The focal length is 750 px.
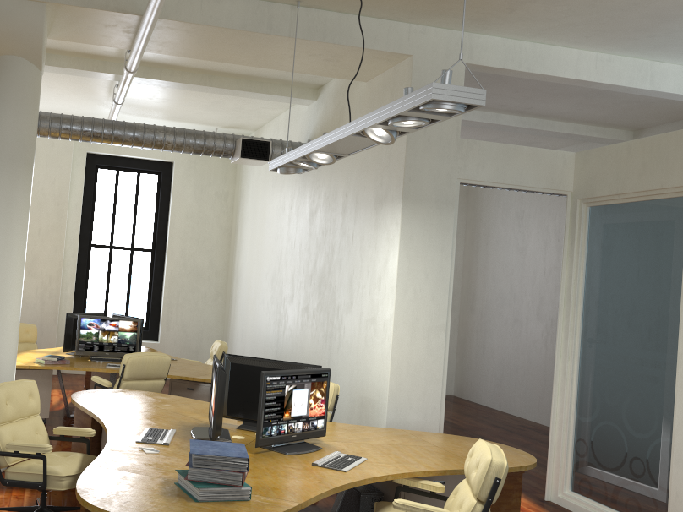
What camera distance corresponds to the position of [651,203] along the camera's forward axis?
7.10 m

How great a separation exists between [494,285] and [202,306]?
5.29 m

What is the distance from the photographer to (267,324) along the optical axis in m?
11.0

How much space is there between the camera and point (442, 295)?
7.41 meters

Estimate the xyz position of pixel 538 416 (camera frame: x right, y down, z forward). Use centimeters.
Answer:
(309, 257, 1288)

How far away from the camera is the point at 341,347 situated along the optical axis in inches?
328

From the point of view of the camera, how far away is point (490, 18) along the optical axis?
7159mm

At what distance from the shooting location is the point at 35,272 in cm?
1216

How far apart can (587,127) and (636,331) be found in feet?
16.0

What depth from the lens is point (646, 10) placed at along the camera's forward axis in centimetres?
693

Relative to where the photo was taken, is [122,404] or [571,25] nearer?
[122,404]

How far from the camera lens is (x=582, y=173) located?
782 cm

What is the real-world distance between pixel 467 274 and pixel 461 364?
1745 mm

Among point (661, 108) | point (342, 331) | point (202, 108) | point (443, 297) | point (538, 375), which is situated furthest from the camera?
point (538, 375)

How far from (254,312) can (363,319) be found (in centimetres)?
422

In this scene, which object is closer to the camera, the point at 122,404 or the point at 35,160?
the point at 122,404

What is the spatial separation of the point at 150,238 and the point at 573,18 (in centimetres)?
1588

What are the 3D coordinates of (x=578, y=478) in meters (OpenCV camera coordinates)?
(2.17, 2.09, 7.61)

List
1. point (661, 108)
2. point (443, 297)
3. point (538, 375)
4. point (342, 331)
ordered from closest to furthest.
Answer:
point (443, 297) → point (342, 331) → point (661, 108) → point (538, 375)

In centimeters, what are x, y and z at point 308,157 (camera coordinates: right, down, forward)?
(-26, -76, 588)

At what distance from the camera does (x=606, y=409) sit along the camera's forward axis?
737 cm

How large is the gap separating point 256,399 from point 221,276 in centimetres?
798

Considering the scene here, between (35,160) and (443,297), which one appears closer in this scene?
(443,297)
